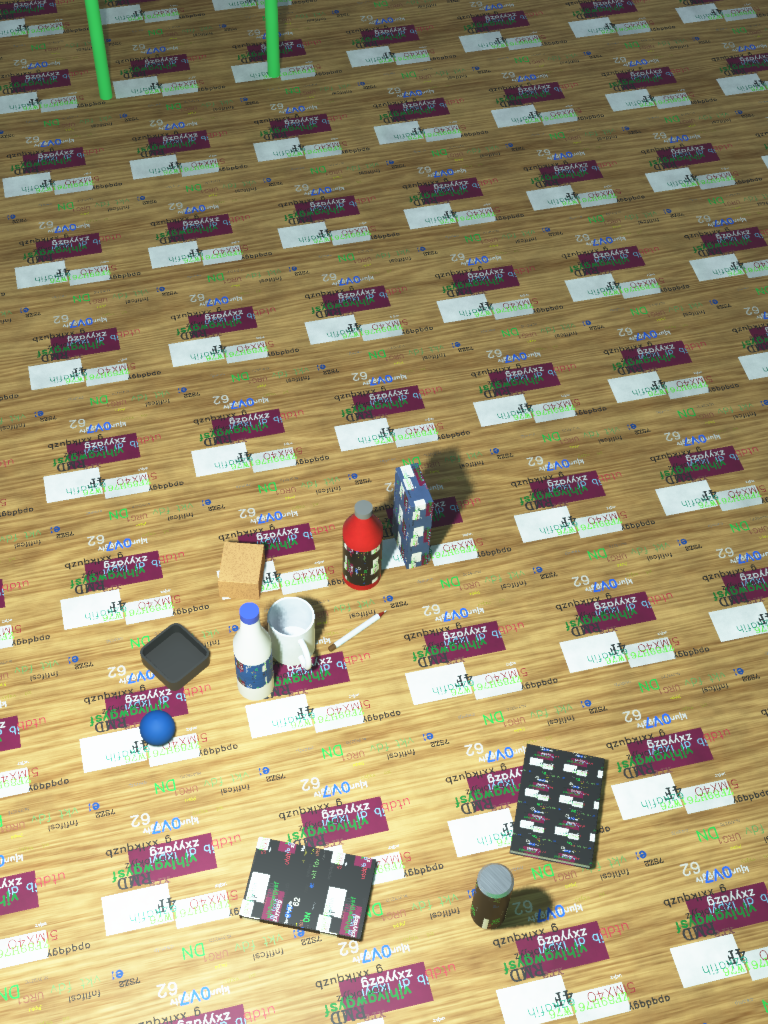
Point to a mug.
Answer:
(292, 631)

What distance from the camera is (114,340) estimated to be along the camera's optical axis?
2.84 meters

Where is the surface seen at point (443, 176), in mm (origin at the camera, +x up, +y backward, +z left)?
(719, -3141, -128)

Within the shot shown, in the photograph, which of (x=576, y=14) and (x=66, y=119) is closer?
(x=66, y=119)

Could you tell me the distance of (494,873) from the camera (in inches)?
82.50

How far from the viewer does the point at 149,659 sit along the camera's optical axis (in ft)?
7.98

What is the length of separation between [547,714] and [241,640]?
1.710 feet

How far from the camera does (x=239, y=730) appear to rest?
2.36 m

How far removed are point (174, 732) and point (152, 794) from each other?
0.10 metres

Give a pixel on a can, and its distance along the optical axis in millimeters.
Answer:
(492, 895), 2078 millimeters

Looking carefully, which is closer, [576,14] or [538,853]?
[538,853]

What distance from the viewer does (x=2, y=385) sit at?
277.0 centimetres

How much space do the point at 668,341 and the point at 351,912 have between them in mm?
1315

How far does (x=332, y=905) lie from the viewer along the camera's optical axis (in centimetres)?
218.6

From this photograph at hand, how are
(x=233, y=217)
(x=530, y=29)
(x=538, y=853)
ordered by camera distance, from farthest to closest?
1. (x=530, y=29)
2. (x=233, y=217)
3. (x=538, y=853)

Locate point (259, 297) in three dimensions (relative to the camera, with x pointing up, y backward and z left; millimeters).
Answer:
(427, -2920, 248)

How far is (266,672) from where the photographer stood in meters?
2.34

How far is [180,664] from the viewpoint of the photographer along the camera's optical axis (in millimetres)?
2428

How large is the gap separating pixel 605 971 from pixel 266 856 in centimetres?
53.2
